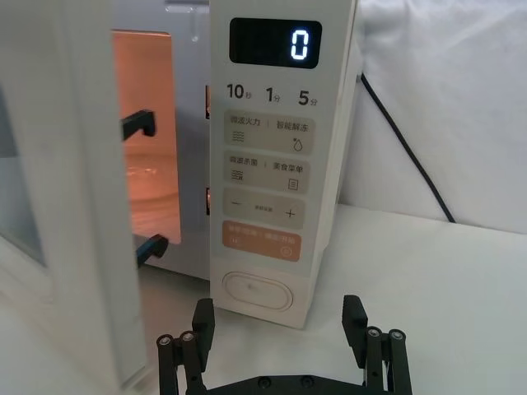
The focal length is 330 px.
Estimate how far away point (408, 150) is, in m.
0.452
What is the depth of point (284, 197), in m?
0.214
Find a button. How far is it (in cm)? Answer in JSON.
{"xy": [257, 290], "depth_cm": 25.1}
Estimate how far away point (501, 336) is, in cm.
27.6
